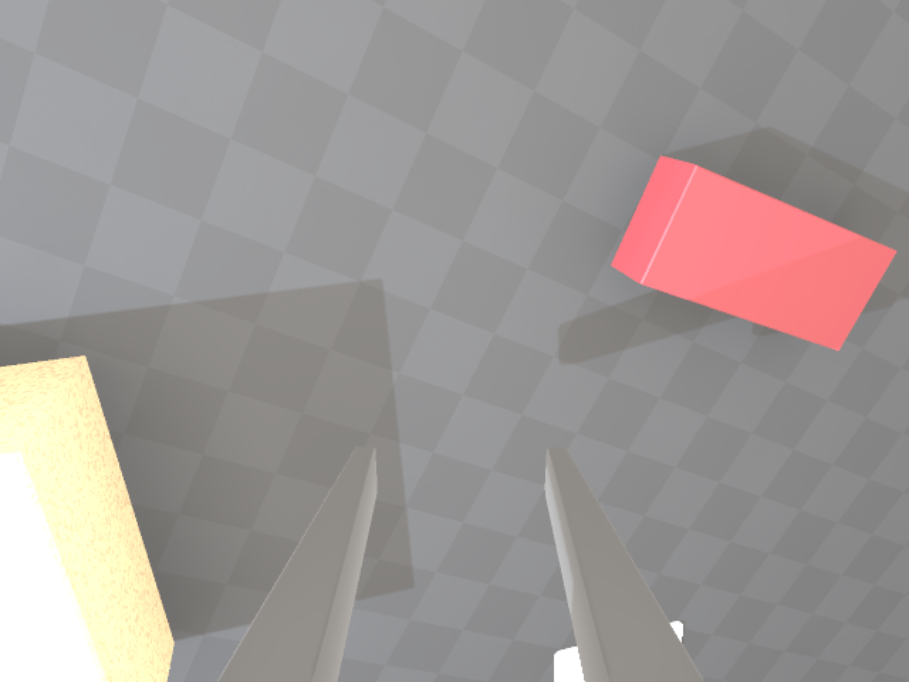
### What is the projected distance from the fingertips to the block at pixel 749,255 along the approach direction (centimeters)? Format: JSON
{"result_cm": 4.1}

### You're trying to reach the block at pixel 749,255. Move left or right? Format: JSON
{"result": "right"}

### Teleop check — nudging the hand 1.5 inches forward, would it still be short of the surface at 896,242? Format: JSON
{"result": true}

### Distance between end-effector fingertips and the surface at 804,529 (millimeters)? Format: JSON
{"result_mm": 173}

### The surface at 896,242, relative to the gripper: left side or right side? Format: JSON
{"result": "right"}

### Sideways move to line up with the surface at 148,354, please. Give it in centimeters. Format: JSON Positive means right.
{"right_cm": -8.2}

